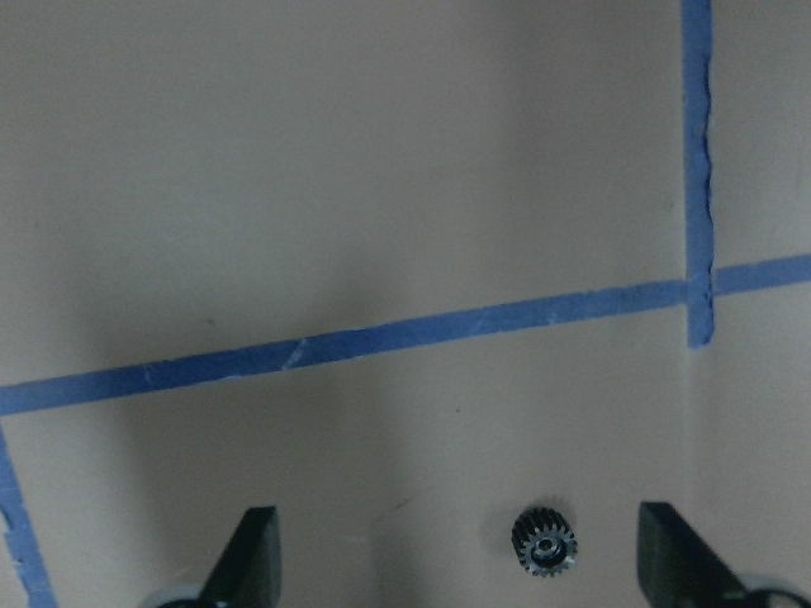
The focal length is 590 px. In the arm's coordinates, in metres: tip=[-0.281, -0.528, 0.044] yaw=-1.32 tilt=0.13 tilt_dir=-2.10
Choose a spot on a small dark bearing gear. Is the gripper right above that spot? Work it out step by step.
Small dark bearing gear: pixel (545, 544)
Going straight down, the gripper lands at: (432, 442)
Gap right in the picture ≈ 0.041 m
Gap up in the picture ≈ -0.041 m
Picture right, in the arm's axes = (cos(yaw), sin(yaw)) = (cos(-1.32), sin(-1.32)) = (0.248, -0.969)
Picture up, in the arm's axes = (-sin(yaw), cos(yaw)) = (0.969, 0.248)
Move = gap right × picture right + gap up × picture up = 0.041 × (0.248, -0.969) + (-0.041) × (0.969, 0.248) = (-0.030, -0.050) m
Target = tip + move = (-0.281, -0.528) + (-0.030, -0.050) = (-0.311, -0.578) m
Length of the move = √((-0.030)² + (-0.050)²) = 0.058 m
Lined up (within 0.02 m)? 0.058 ≥ 0.02, so no
